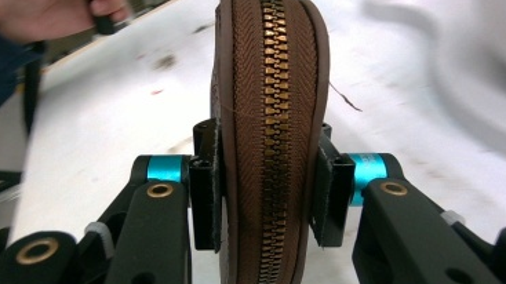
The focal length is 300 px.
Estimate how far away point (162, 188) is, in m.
0.079
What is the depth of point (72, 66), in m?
0.426
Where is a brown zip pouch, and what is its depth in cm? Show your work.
Location: (270, 66)
Edges: (222, 142), (316, 149)
Size in pixels = sqrt((316 - 222)^2 + (149 - 142)^2) = 94 px
Real size ≈ 2.7 cm
Depth = focal length * real size / size in pixels = 300 * 2.7 / 94 = 8.6 cm
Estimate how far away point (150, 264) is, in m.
0.054
